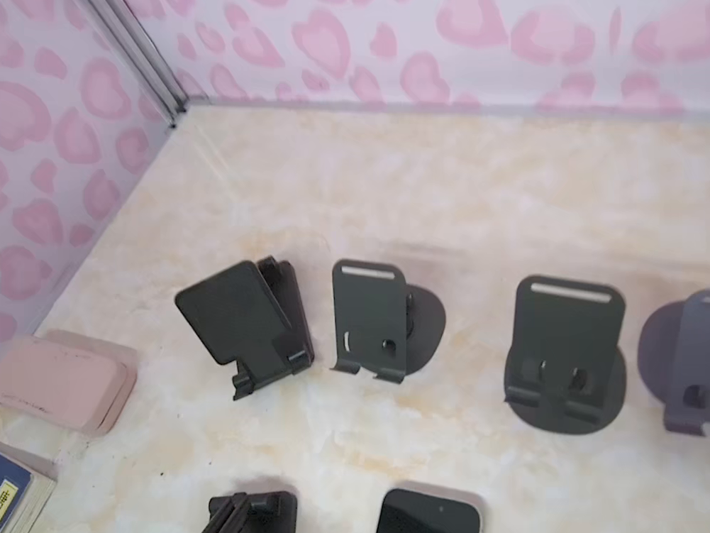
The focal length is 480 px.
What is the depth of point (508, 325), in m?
0.38
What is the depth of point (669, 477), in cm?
29.9
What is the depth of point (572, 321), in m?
0.27
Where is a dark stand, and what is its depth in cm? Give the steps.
Position in the image: (242, 308)
Endpoints: (226, 269), (278, 379)
Size in the image = √((278 − 226)² + (379 − 269)²) = 122 px
Real size ≈ 9.7 cm
Depth = focal length × real size ÷ size in the image = 480 × 9.7 ÷ 122 = 38.2 cm
